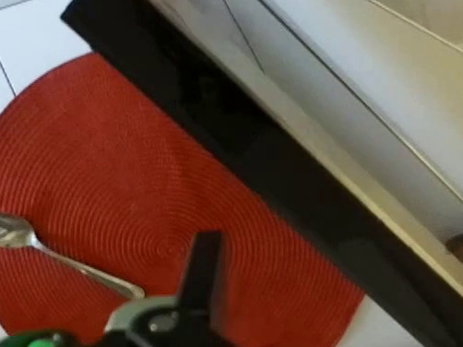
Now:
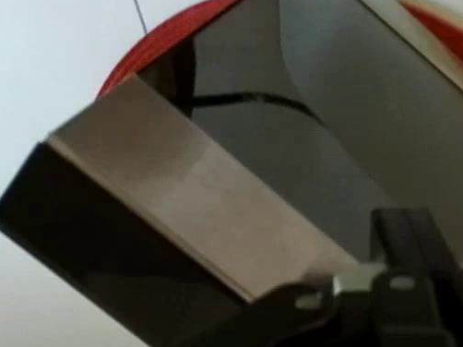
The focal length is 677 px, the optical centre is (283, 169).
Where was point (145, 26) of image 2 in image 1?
[14, 92]
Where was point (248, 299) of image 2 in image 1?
moved
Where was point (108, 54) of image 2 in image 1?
out of view
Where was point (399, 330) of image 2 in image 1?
on the gripper
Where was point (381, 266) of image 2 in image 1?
on the gripper
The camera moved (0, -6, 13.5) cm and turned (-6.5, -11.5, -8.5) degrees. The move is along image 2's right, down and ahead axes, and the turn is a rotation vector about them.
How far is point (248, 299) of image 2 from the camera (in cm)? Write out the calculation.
Same point in image 1: it moved, so can't triangulate
Depth ≈ 15.2 cm
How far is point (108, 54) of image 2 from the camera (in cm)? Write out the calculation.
Same point in image 1: out of view, so can't triangulate
Depth ≈ 47.1 cm
